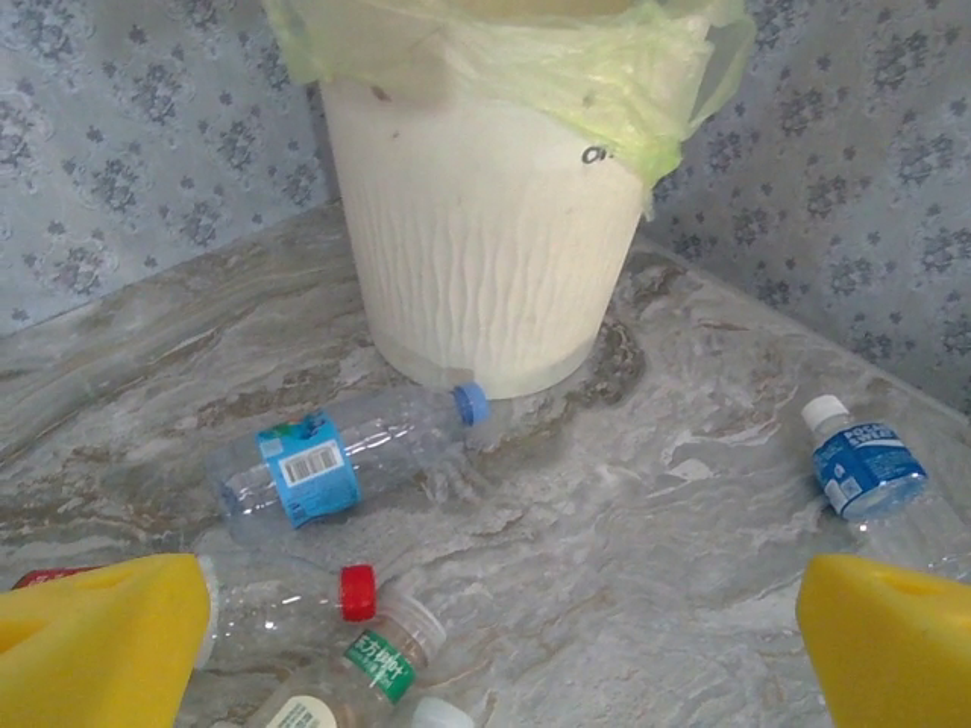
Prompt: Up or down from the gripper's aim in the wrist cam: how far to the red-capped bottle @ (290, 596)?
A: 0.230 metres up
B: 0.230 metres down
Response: B

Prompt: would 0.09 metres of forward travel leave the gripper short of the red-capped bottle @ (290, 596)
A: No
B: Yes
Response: B

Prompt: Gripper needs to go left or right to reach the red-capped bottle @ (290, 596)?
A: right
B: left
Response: B

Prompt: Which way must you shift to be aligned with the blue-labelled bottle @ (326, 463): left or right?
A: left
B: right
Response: A

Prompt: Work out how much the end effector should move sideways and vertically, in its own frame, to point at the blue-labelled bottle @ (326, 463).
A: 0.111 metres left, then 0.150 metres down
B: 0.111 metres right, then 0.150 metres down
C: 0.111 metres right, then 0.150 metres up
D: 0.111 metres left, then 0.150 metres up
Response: A

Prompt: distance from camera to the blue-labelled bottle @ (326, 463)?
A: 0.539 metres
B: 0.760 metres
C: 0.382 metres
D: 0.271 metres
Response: C

